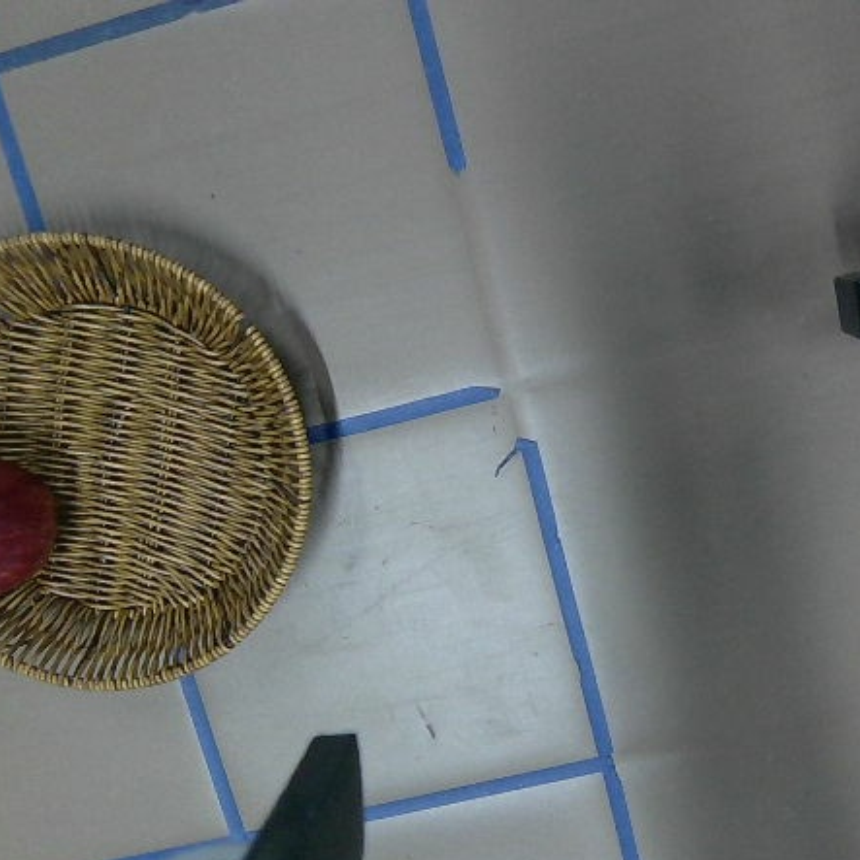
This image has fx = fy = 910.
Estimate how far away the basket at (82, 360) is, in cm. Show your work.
True size ≈ 24.4 cm
Edges: (114, 241), (114, 688)
Apparent size = 688 − 241 = 447 px
Distance = focal length × true size / apparent size = 910 × 24.4 / 447 = 49.7 cm
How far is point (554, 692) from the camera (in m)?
0.54
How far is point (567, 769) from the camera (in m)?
0.55
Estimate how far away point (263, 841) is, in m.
0.12
